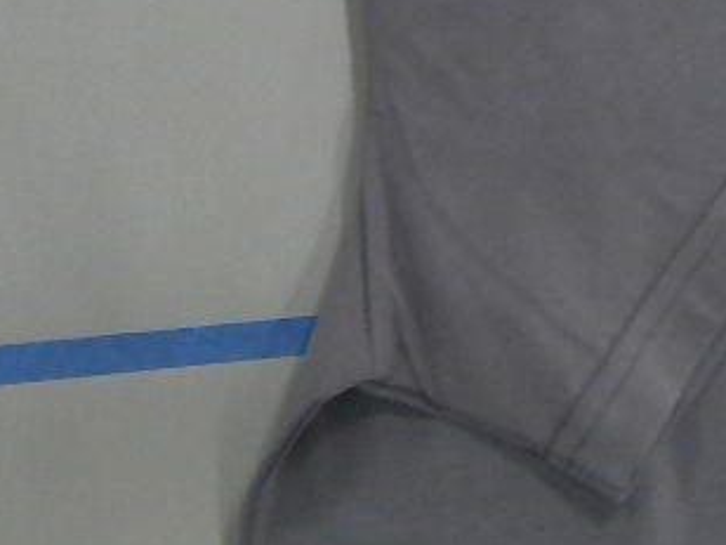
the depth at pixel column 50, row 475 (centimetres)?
28.2
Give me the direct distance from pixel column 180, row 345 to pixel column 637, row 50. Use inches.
6.1
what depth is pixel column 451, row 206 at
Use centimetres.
30.1
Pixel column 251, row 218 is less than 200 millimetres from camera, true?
no
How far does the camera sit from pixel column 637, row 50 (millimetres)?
314
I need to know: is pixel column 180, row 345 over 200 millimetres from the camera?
yes
